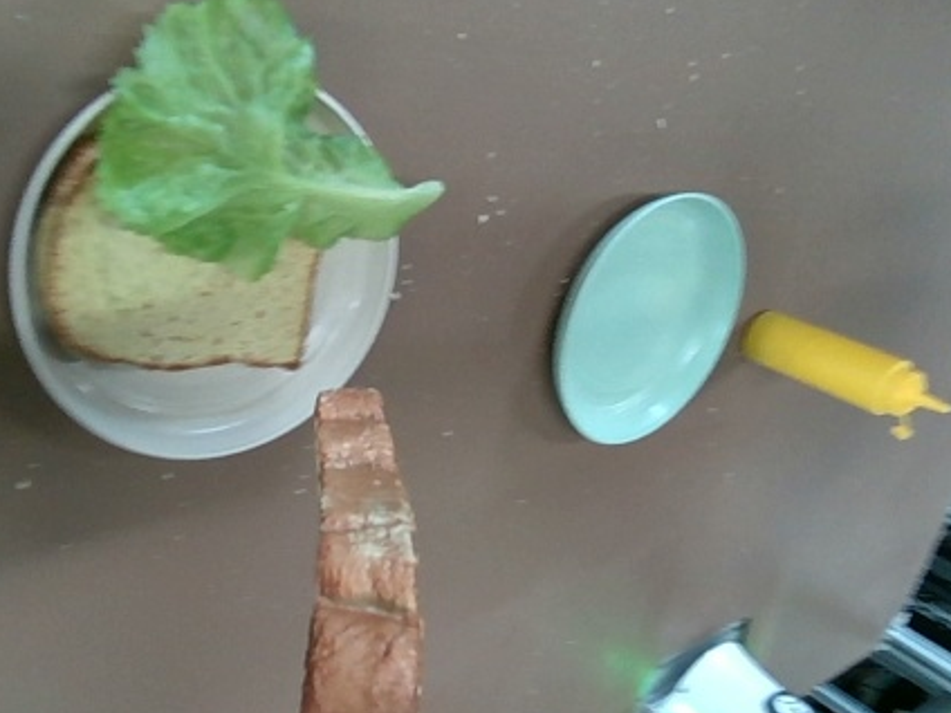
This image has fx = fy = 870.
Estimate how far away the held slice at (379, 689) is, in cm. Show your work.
Physical span ≈ 1.8 cm
Edges: (304, 687), (420, 691)
Span in pixels = sqrt((420 - 304)^2 + (691 - 687)^2) = 116 px
Distance = focal length * physical span / span in pixels = 870 * 1.8 / 116 = 13.5 cm
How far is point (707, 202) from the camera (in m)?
0.631
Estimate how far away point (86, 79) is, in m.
0.375
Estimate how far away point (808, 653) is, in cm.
132.6
